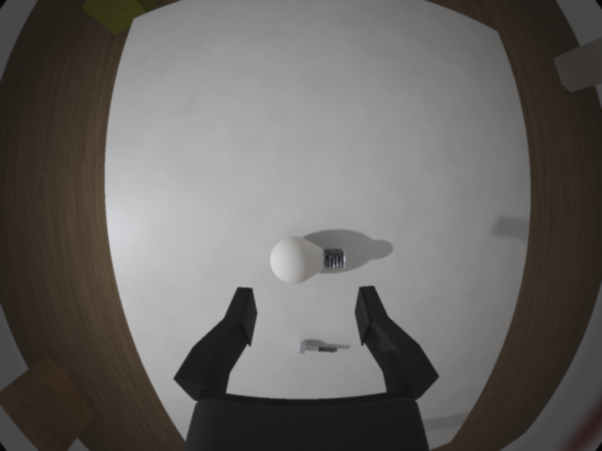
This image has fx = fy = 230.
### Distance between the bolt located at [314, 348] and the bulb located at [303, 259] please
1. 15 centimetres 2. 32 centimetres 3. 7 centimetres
1

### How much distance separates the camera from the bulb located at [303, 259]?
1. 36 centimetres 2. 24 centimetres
2

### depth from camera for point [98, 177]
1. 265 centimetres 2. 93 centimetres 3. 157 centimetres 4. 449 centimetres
2

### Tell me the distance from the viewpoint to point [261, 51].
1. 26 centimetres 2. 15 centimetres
1

